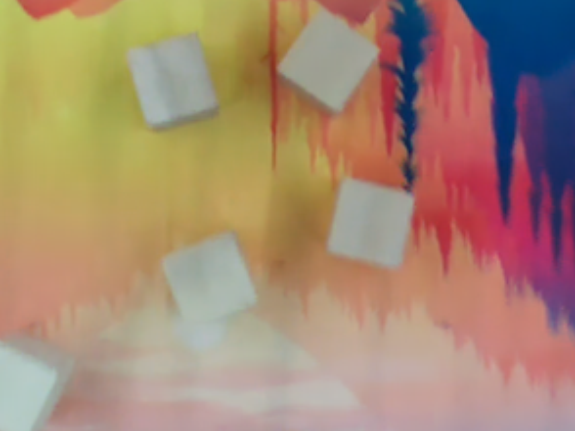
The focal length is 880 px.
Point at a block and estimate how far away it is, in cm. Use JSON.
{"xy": [372, 216], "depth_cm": 35.6}
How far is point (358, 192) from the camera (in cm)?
35.4
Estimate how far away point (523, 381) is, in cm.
36.8
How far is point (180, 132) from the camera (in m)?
0.354
